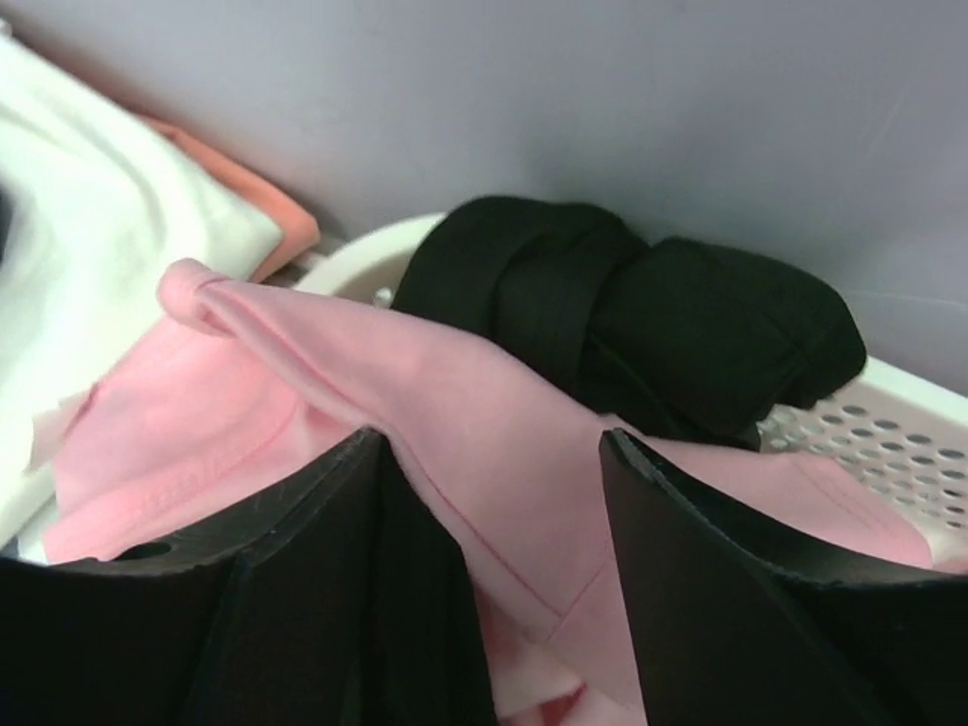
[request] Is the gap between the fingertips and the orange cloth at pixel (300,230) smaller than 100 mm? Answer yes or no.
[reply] no
